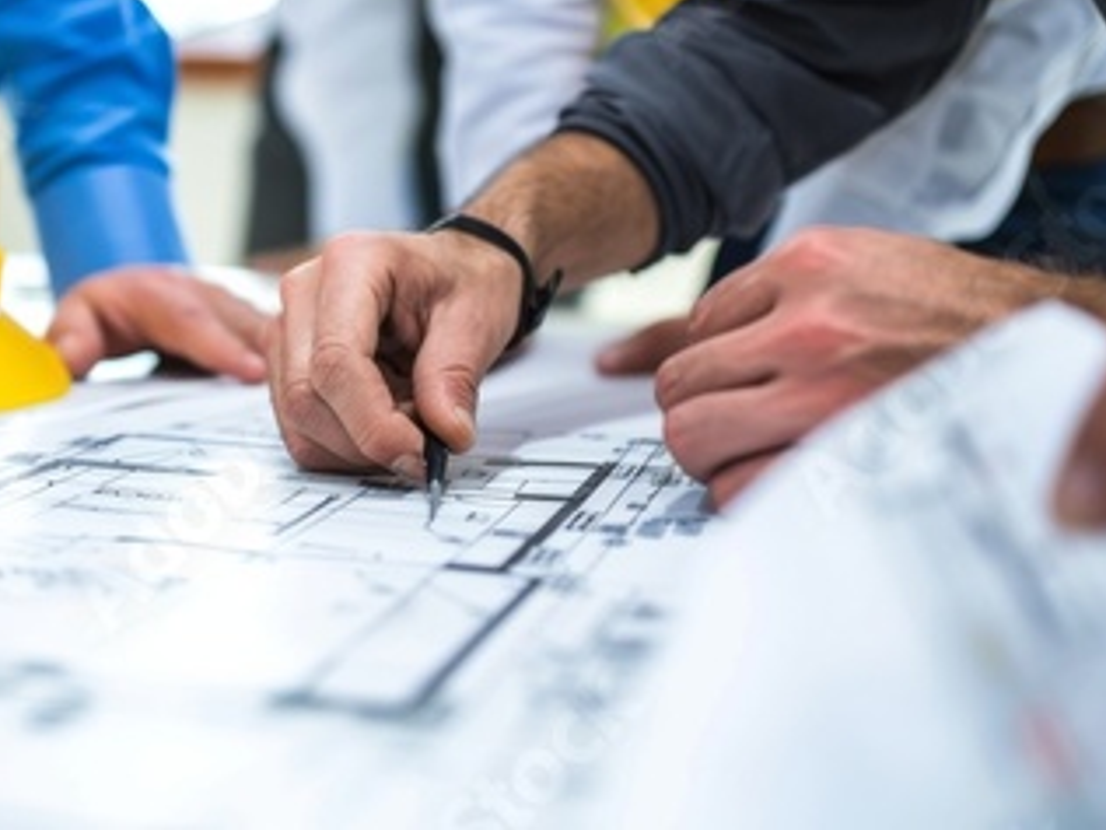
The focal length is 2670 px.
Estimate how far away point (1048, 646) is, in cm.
71.1
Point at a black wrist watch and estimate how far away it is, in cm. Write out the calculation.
Pixel: (519, 257)
Endpoints: (463, 215), (544, 316)
Size in the image = √((544 - 463)² + (316 - 215)²) = 129 px
Actual size ≈ 5.7 cm
Depth = focal length · actual size / size in the image = 2670 · 5.7 / 129 = 118.0 cm
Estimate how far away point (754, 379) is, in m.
0.956
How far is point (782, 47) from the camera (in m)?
1.314
